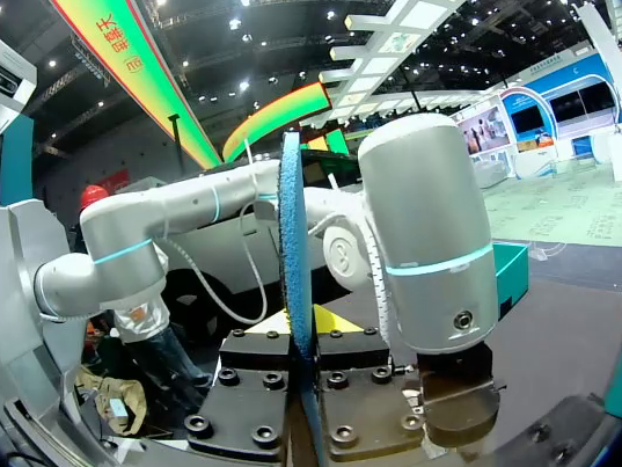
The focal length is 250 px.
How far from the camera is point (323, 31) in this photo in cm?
489.6

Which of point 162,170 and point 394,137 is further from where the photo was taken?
point 162,170

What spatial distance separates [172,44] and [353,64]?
522.9cm

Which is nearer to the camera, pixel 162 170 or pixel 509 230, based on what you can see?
pixel 509 230

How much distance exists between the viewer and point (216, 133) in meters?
6.684

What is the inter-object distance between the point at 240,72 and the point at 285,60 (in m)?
1.315

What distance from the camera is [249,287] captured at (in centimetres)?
263.2

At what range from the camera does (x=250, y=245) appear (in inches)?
101.88

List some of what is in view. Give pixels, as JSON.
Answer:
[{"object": "insole", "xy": [293, 242]}]

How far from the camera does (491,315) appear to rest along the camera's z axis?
147 mm

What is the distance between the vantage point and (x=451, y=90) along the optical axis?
6.762 m

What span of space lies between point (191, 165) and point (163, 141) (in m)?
1.127

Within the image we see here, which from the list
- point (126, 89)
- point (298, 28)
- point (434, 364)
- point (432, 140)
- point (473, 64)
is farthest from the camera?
point (473, 64)

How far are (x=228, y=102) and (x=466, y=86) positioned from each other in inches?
338.69

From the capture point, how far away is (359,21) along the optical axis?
4.464 m

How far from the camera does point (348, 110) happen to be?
7.093 m

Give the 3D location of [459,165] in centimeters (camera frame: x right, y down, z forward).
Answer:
(10.5, -4.6, 14.6)

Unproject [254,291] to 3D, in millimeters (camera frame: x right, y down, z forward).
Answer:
(-634, 656, 2668)
